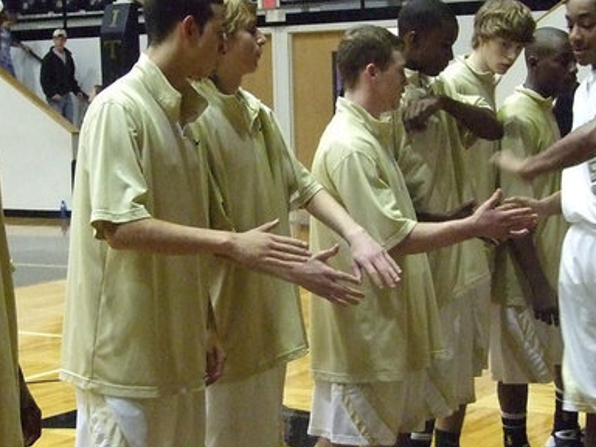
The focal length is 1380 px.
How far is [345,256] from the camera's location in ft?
14.3

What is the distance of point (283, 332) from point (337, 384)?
1.39 feet

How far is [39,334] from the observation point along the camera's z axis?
30.5 feet

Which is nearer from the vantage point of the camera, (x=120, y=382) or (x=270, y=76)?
(x=120, y=382)

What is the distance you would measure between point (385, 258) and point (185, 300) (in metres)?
0.61

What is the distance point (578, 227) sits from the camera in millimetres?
4442

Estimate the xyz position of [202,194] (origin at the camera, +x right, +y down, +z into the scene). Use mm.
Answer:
(-250, -75, 3602)

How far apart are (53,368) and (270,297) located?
14.9 feet

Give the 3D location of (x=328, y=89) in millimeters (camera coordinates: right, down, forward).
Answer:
(343, -1531, 15801)

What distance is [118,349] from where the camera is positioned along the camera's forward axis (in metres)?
3.36

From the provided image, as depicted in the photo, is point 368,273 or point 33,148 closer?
point 368,273

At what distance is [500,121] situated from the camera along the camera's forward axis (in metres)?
5.26

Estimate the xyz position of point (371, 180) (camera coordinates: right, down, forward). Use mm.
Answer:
(226, -131, 4267)

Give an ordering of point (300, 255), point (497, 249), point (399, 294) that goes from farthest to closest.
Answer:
point (497, 249), point (399, 294), point (300, 255)

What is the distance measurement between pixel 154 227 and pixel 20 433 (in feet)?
1.91

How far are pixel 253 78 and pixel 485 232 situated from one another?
12.4 meters

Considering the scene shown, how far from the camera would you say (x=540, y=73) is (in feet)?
18.0

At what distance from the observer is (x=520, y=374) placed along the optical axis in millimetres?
5525

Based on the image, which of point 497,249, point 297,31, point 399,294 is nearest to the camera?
point 399,294

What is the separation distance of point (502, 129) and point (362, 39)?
972mm

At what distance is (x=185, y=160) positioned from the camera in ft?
11.6

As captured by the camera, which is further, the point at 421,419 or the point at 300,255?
the point at 421,419

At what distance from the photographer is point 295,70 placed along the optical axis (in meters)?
15.9
